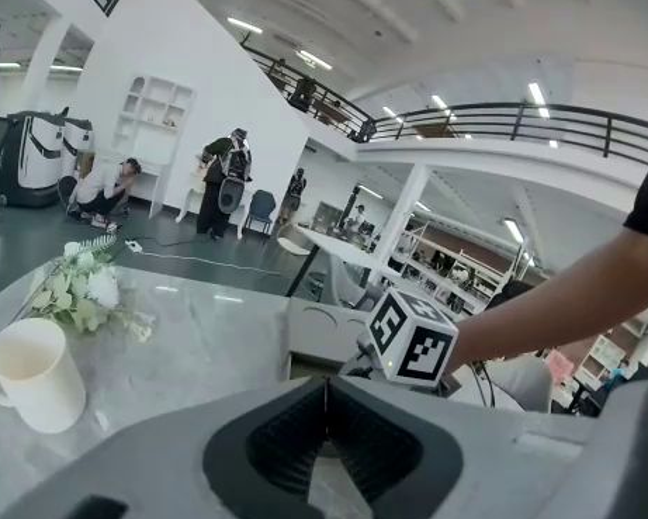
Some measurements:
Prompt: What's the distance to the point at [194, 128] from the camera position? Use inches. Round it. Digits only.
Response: 102

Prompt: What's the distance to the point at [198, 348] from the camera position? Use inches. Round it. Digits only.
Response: 12

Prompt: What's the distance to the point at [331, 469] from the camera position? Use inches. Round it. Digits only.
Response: 8

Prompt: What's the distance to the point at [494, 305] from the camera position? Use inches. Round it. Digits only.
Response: 54

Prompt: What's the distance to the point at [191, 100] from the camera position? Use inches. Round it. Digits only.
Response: 93

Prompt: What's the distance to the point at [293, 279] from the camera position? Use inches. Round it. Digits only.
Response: 107

